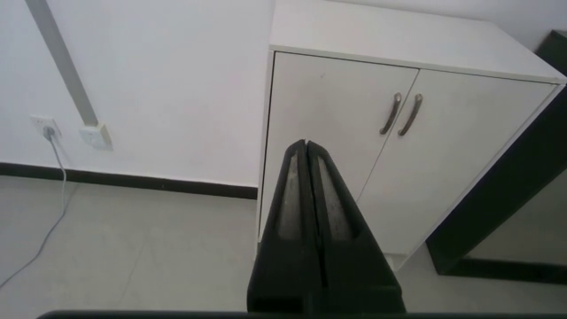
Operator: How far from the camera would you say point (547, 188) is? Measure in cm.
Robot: about 56.4 centimeters
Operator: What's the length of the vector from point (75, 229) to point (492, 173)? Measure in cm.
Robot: about 110.4 centimeters
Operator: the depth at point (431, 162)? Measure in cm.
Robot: about 51.7 centimeters
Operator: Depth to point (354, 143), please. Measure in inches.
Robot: about 19.0 inches
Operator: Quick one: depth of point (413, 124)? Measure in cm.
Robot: about 45.7 centimeters
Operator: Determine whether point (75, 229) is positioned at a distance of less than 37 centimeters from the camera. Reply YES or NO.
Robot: NO
